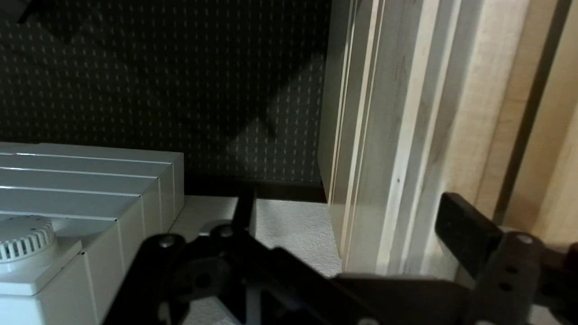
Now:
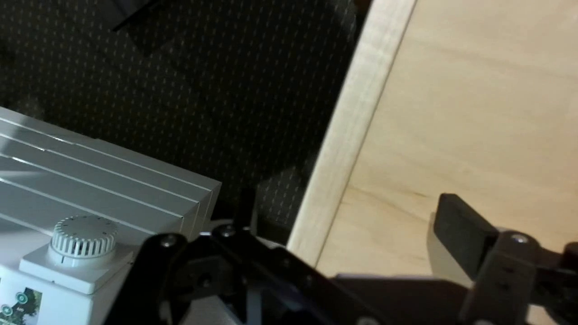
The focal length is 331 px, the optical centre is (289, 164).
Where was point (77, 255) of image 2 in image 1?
[9, 259]
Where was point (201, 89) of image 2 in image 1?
[137, 63]
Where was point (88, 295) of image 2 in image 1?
[32, 296]
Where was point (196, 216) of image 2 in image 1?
[160, 194]
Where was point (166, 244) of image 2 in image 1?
on the gripper
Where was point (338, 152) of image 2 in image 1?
moved
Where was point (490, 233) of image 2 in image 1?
on the gripper
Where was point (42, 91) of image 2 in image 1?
out of view
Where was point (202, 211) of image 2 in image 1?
[168, 186]
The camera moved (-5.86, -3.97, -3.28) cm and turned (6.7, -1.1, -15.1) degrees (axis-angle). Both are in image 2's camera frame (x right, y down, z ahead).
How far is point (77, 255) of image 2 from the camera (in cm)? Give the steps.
In image 1: (9, 259)
Lens distortion: small
With the camera's turn undone = (9, 259) rotated by (-6.7, 1.1, 15.1) degrees = (-8, 222)
Shift in x = -8 − 77 = -85 px
Pixels from centre = -8 − 289 = -297 px
Depth = (focal length × move right − pixels from centre × move ahead) ÷ shift = (331 × (-5.86) − (-297) × (-3.28)) ÷ (-85) = (-1939.66 − 974.16) ÷ (-85) = -2913.82 ÷ (-85) = 34.3 cm
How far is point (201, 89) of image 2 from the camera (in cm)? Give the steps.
In image 1: (137, 63)
Lens distortion: small
With the camera's turn undone = (137, 63) rotated by (-6.7, 1.1, 15.1) degrees = (175, 71)
Shift in x = 175 − 201 = -26 px
Pixels from centre = 175 − 289 = -114 px
Depth = (focal length × move right − pixels from centre × move ahead) ÷ shift = (331 × (-5.86) − (-114) × (-3.28)) ÷ (-26) = (-1939.66 − 373.92) ÷ (-26) = -2313.58 ÷ (-26) = 89.0 cm
